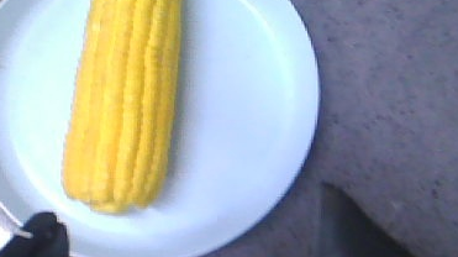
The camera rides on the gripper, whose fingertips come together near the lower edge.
Q1. Do you need to move left to be aligned with the corn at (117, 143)?
A1. yes

Q2. Along the approach direction, how far must the gripper still advance to reach the plate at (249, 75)?
A2. about 21.8cm

Q3. Approach-axis distance from fingertips to the corn, please.
A3. about 15.9cm

